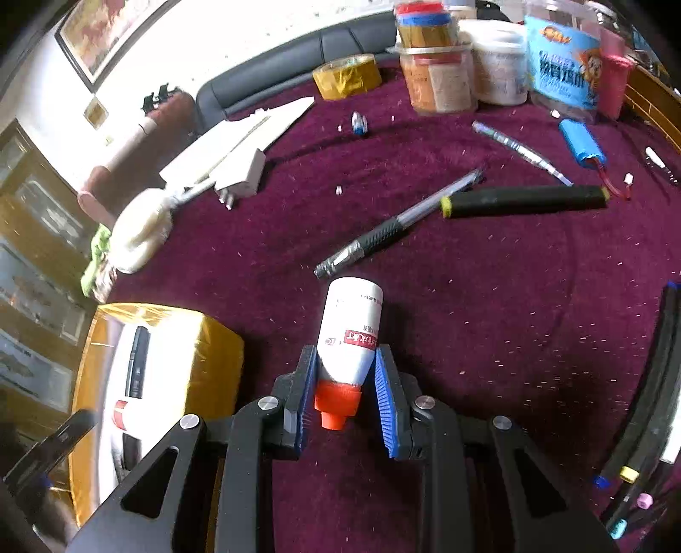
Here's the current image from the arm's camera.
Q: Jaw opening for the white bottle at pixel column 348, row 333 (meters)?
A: 0.024m
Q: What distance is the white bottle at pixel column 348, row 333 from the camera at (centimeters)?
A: 10.5cm
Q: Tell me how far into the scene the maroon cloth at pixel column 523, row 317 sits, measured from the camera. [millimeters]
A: 117mm
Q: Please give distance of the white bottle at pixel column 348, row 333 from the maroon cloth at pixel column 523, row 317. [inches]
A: 3.8in
